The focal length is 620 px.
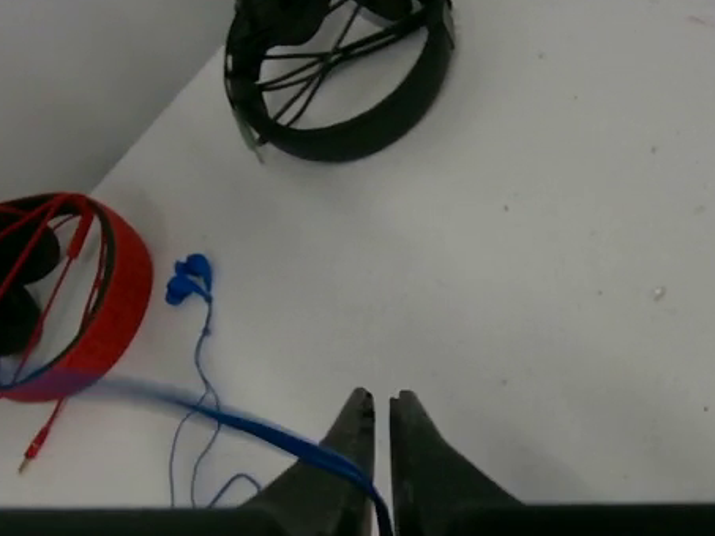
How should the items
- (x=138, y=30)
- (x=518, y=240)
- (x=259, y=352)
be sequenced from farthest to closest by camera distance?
(x=138, y=30), (x=259, y=352), (x=518, y=240)

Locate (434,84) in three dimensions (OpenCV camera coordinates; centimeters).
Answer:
(5.0, -11.7, 40.2)

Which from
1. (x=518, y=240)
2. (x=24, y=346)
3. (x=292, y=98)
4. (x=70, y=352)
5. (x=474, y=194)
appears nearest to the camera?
(x=518, y=240)

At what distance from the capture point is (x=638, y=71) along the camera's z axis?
34.4 cm

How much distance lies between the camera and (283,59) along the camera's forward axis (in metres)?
0.48

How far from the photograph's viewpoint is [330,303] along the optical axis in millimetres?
379

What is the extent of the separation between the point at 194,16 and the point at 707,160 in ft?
1.77

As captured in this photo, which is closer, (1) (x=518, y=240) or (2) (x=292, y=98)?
(1) (x=518, y=240)

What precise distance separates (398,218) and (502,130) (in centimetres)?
8.2

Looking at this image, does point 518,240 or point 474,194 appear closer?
point 518,240

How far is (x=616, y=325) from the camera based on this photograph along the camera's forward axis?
28.2cm

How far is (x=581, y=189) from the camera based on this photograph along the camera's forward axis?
327 mm

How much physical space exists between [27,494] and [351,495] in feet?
1.47

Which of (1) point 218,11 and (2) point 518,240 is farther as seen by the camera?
(1) point 218,11

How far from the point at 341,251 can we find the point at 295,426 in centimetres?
11.2

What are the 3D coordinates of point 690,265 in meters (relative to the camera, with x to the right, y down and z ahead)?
(0.154, -0.001, 0.278)

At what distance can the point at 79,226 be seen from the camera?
1.731 ft

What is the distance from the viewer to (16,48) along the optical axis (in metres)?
0.60

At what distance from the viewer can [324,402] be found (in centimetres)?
34.7

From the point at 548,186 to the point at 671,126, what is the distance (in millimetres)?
68

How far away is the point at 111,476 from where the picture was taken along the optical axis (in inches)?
16.02

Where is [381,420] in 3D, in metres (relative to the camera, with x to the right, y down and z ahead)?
(0.013, 0.080, 0.323)
